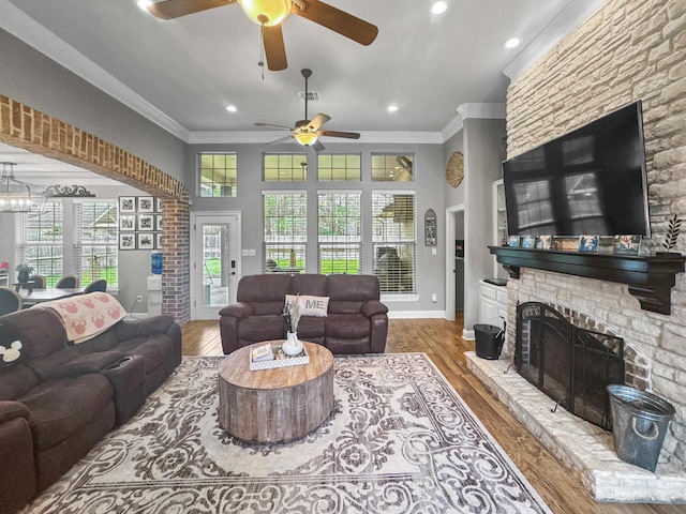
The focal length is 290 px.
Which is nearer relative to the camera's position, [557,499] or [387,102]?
[557,499]

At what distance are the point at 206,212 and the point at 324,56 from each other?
357 centimetres

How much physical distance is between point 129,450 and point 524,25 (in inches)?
185

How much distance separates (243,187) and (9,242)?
4998 millimetres

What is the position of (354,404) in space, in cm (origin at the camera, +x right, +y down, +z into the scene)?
(10, 131, 258)

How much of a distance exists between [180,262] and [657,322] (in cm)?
581

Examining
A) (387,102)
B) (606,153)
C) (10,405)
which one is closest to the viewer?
(10,405)

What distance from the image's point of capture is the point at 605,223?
6.63ft

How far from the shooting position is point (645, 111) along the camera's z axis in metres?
1.88

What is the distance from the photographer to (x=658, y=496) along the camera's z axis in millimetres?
1615

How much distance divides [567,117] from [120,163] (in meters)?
4.79

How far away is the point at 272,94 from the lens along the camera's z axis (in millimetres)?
3844

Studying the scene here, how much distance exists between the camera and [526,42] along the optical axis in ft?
9.36

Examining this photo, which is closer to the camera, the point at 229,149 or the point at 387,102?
the point at 387,102

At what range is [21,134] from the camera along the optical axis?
2381 mm

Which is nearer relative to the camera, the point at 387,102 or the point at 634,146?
the point at 634,146

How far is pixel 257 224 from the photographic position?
5.41 metres

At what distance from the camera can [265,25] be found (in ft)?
5.37

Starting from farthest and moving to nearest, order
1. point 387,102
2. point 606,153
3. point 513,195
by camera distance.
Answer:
point 387,102 > point 513,195 > point 606,153

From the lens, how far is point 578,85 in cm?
240

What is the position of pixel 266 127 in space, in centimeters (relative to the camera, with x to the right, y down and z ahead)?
(-133, -224, 505)

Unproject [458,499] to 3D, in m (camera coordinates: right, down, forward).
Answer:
(0.65, 1.37, 1.63)

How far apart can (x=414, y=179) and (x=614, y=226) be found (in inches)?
149
